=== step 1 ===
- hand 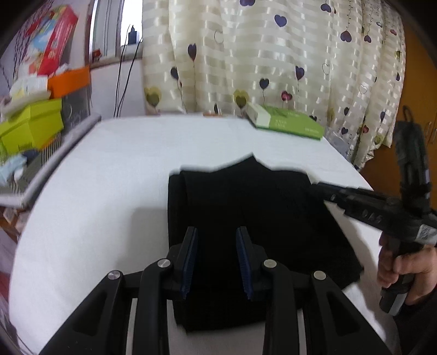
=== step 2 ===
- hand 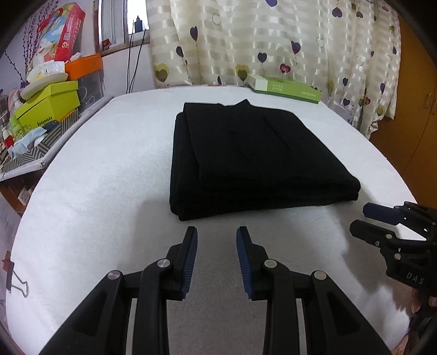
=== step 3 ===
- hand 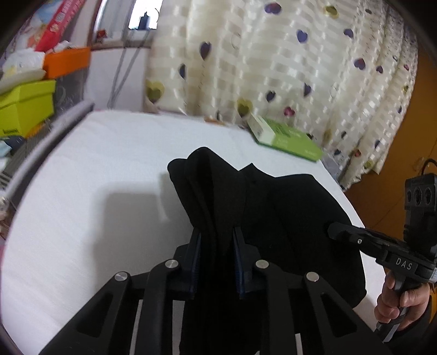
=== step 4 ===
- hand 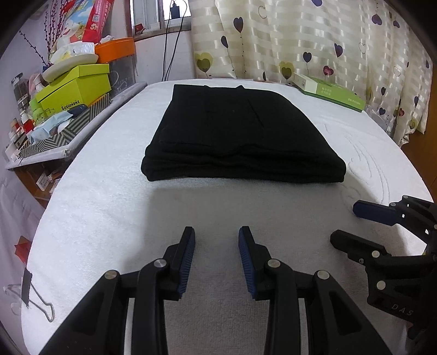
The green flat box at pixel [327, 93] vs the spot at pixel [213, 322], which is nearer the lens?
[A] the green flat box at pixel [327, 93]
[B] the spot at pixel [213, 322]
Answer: B
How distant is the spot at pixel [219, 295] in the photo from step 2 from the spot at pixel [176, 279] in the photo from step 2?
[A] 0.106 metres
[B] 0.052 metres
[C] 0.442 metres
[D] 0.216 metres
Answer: B
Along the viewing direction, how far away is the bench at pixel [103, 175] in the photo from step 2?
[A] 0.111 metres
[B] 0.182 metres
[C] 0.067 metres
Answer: B
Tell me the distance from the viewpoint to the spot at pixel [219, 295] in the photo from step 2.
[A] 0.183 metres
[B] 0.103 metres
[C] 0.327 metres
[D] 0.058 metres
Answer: B
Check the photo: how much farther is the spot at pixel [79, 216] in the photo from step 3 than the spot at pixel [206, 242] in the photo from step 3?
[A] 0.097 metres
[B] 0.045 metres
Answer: B
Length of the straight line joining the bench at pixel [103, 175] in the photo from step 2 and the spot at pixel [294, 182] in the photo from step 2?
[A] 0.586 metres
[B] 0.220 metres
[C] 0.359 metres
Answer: B
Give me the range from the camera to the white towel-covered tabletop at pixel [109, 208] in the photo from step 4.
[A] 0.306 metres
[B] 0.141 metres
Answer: B
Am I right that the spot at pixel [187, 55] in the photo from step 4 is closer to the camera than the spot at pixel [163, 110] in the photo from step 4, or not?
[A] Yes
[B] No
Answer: B
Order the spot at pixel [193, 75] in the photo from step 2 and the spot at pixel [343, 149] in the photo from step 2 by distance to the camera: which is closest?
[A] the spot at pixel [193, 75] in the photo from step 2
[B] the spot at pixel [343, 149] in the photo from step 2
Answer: B
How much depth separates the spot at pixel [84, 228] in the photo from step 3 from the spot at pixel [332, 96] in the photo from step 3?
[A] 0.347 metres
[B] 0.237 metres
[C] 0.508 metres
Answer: A
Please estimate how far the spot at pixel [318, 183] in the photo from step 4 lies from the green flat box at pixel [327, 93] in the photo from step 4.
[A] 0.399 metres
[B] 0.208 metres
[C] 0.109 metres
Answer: A
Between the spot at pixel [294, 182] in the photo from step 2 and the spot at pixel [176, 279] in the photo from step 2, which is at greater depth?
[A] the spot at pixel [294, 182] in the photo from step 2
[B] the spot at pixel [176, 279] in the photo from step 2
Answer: A
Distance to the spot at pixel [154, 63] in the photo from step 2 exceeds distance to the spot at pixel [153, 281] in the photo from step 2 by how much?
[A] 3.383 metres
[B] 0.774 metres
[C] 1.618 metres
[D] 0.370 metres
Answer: D
